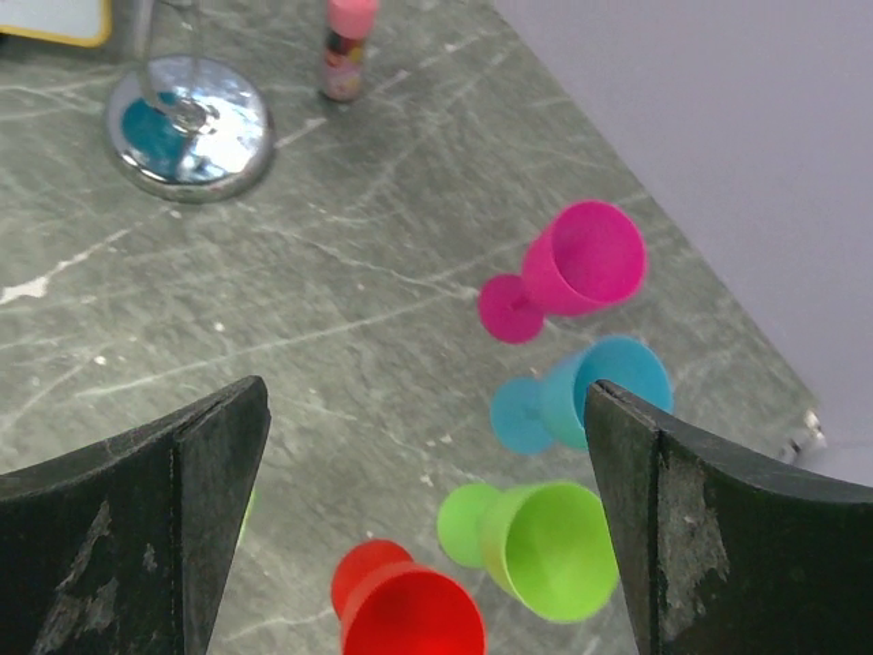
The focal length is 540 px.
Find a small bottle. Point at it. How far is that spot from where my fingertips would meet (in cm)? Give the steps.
Where the fingertips would meet: at (435, 384), depth ≈ 14.9 cm
Small bottle: at (349, 34), depth ≈ 46.5 cm
Forward = object depth - fingertip depth = 46.5 - 14.9 = 31.6 cm
Right of the fingertips ≈ -8.1 cm
Down from the fingertips ≈ -26.9 cm
Distance = √(forward² + right² + down²) = √(31.6² + (-8.1)² + (-26.9)²) = 42.3 cm
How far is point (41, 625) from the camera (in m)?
0.067
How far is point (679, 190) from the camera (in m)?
0.612
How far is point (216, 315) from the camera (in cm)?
46.9
